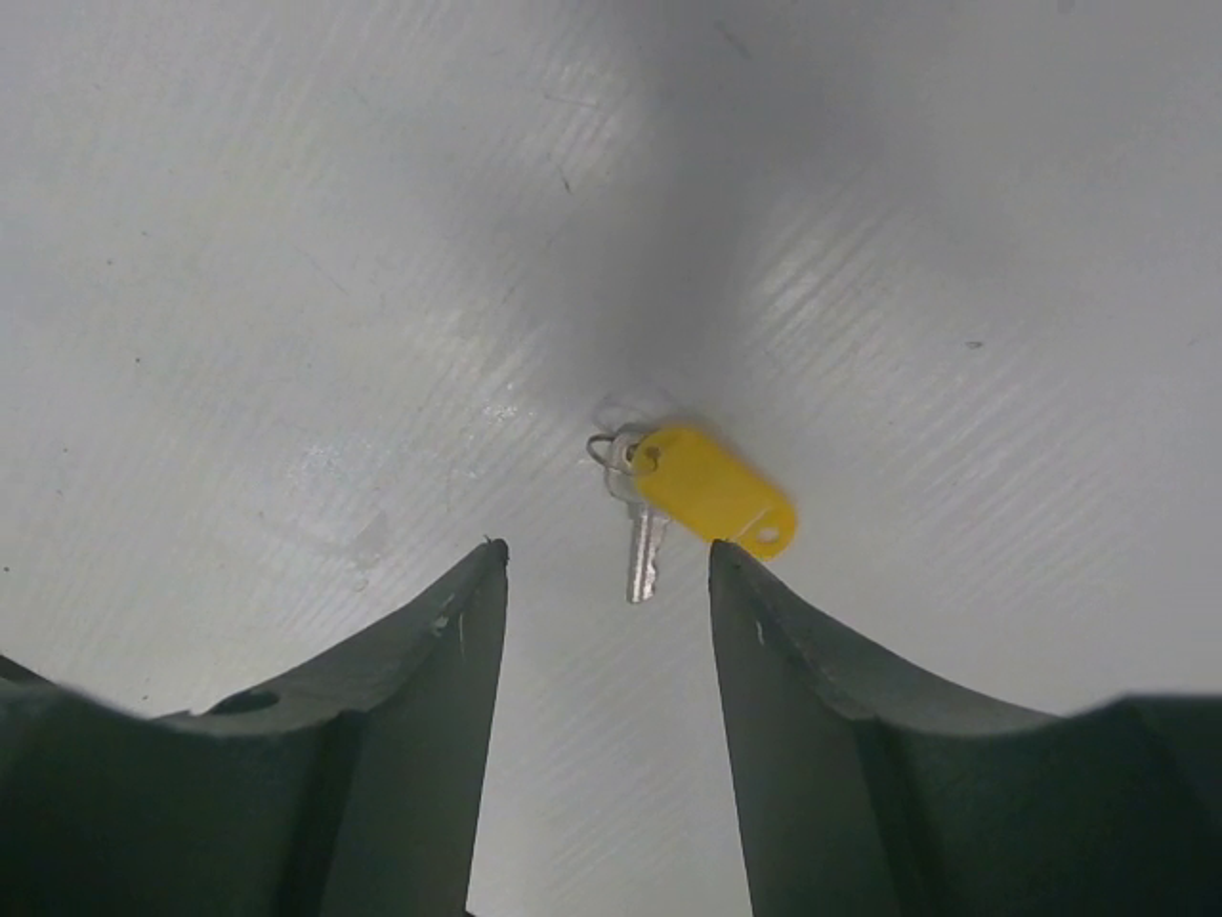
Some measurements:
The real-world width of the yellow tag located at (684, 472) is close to 2.1 cm.
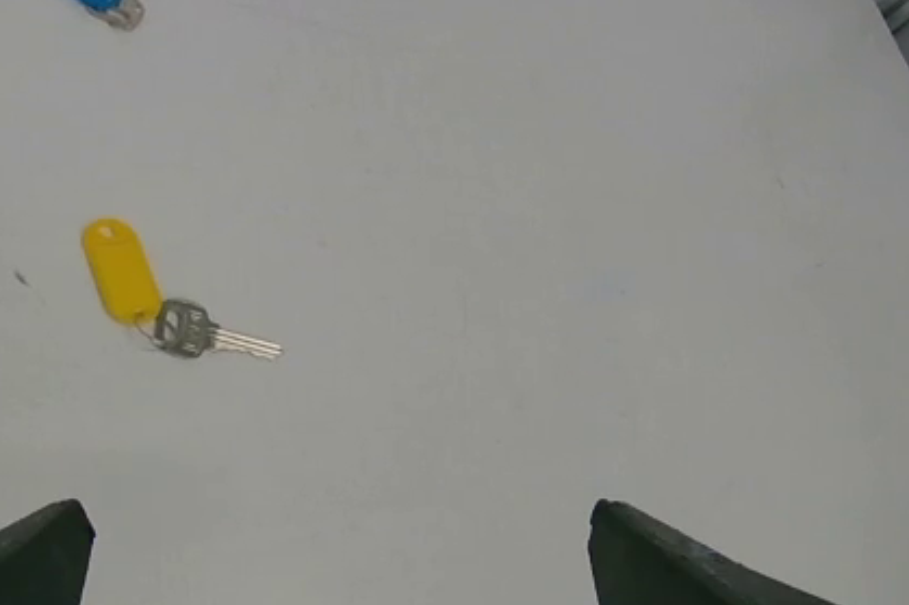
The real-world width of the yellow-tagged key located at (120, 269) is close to 2.2 cm.
